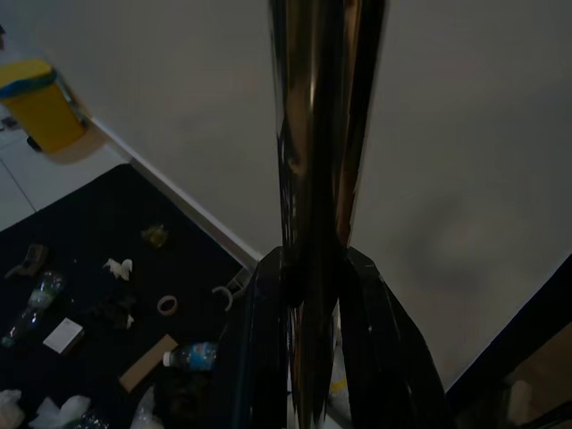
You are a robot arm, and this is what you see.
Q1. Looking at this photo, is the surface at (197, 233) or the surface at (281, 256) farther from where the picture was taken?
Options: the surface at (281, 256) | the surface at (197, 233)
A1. the surface at (197, 233)

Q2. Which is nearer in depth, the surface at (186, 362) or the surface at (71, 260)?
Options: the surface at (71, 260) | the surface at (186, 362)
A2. the surface at (186, 362)

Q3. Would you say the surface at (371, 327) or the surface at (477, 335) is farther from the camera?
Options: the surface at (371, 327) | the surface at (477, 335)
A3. the surface at (477, 335)

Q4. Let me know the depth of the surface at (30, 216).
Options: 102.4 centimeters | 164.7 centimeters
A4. 102.4 centimeters

